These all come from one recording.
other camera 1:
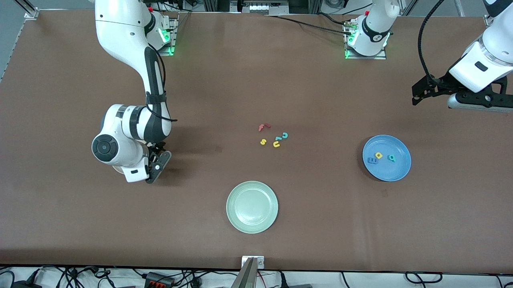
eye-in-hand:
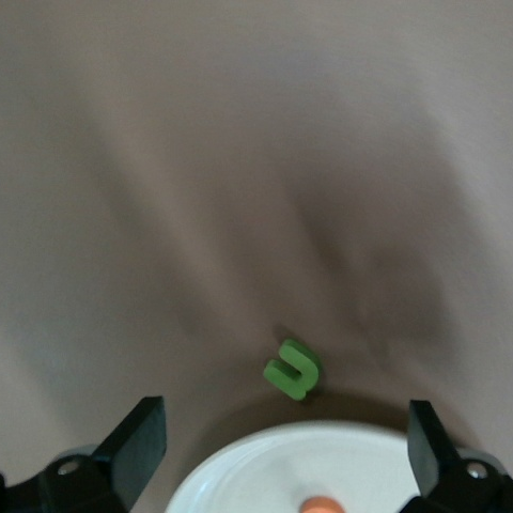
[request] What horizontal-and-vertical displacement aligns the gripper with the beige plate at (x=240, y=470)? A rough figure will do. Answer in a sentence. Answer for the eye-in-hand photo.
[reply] Lining up the fingers on the beige plate at (x=240, y=470) means moving them 3 centimeters left and 6 centimeters down.
